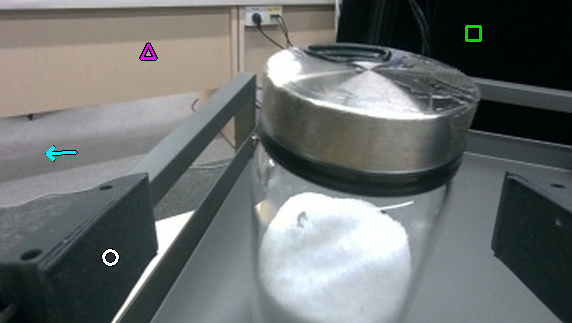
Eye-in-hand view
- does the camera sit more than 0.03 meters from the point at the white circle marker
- yep
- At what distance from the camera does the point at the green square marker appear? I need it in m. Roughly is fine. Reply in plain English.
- Maybe 1.0 meters.
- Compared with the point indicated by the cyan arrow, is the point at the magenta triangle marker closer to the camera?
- yep
